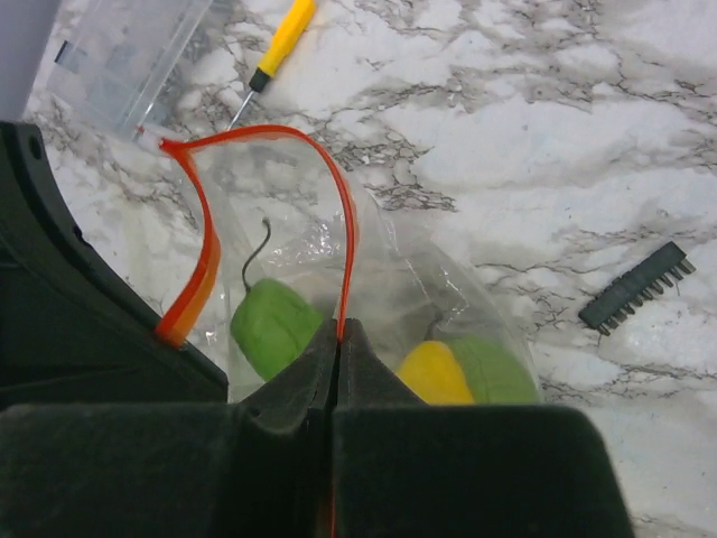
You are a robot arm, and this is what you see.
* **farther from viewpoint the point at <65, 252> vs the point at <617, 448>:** the point at <617, 448>
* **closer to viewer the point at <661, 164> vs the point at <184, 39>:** the point at <661, 164>
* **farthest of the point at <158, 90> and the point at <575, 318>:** the point at <158, 90>
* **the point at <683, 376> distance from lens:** 28.6 centimeters
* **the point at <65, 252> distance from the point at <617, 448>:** 33.5 centimeters
